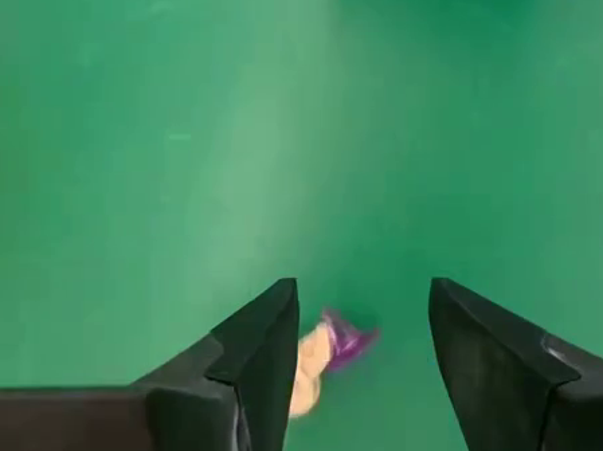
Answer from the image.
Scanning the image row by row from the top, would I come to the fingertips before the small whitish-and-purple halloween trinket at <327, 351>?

Yes

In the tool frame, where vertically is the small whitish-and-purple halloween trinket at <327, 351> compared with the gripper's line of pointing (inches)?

Down 1.6 in

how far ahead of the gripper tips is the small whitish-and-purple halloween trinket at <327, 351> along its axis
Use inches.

Roughly 1.3 in

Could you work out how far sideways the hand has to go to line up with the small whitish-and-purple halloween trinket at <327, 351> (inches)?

Left 0.4 in

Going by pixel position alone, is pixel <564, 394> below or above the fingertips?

Below

